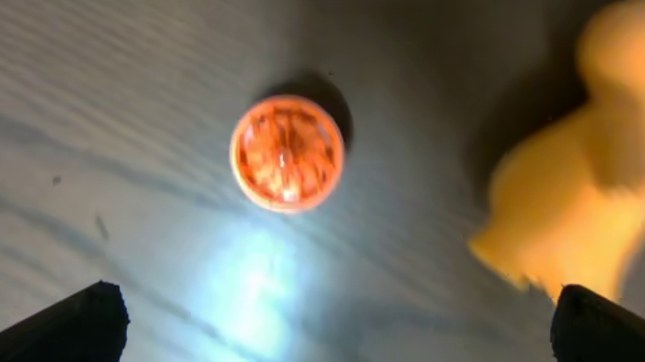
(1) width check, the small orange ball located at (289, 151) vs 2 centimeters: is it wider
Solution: yes
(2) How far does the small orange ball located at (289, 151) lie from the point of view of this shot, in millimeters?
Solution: 202 millimeters
